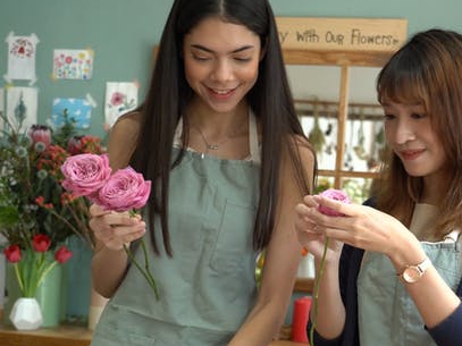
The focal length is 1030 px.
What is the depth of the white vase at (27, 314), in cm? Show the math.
Edge pixels: (25, 297), (25, 331)
Real size ≈ 15.3 cm
Size in the image = 331 − 297 = 34 px
Depth = focal length × real size / size in the image = 1030 × 15.3 / 34 = 463.5 cm
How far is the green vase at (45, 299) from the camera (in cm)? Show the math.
Edge pixels: (55, 265), (55, 328)
Real size ≈ 28.7 cm
Size in the image = 328 − 265 = 63 px
Depth = focal length × real size / size in the image = 1030 × 28.7 / 63 = 469.2 cm
